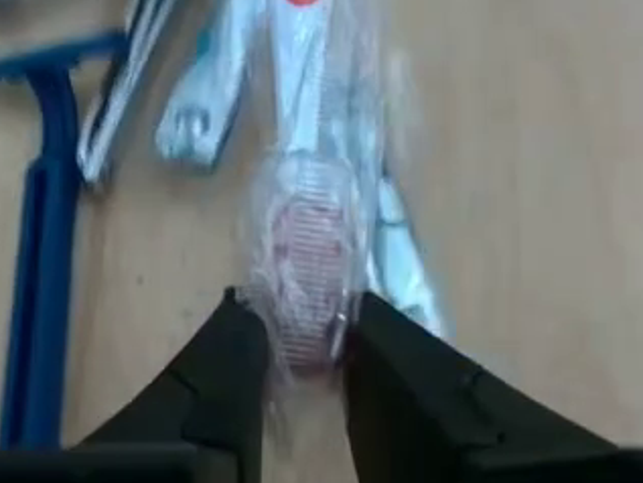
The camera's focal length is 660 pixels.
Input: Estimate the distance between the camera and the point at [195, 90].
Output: 143 millimeters
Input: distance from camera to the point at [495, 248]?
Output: 155 millimeters
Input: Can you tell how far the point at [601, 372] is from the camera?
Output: 149 millimeters
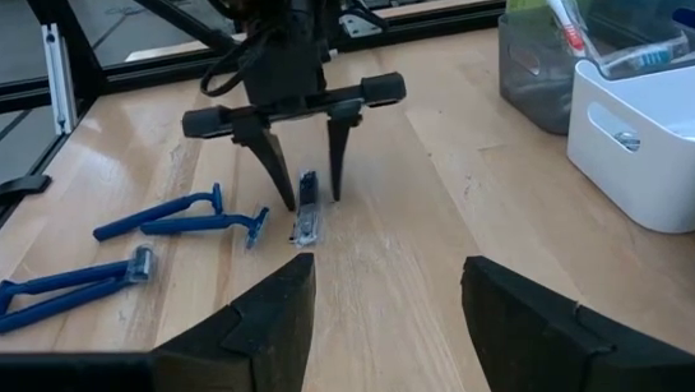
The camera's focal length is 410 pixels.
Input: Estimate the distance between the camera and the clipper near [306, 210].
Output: 357 millimeters
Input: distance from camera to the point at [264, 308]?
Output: 73 millimeters
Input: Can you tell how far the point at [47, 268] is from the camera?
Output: 342 millimeters
